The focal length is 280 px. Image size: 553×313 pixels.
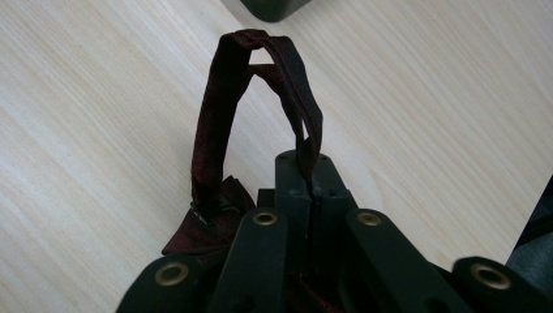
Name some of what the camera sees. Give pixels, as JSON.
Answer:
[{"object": "bow", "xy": [209, 230]}, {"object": "thin strap", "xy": [218, 111]}]

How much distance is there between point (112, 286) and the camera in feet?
0.524

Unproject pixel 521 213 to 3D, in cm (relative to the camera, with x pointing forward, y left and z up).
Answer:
(26.0, -22.6, -5.3)

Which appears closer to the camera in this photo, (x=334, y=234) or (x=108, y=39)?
(x=334, y=234)

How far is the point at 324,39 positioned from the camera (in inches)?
9.14

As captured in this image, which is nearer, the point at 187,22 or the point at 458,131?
the point at 187,22

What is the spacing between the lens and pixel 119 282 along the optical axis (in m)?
0.161

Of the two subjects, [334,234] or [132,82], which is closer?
[334,234]

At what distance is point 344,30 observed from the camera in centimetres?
24.0

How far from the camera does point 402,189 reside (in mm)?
228

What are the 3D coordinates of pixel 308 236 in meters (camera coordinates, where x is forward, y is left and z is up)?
(0.085, -0.010, -0.024)

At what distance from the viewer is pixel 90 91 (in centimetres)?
17.5

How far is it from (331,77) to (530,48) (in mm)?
252

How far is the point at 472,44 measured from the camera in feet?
0.928

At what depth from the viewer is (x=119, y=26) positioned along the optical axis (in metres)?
0.188

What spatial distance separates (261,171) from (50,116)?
132 mm

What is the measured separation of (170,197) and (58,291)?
0.074m

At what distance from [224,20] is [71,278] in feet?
0.632
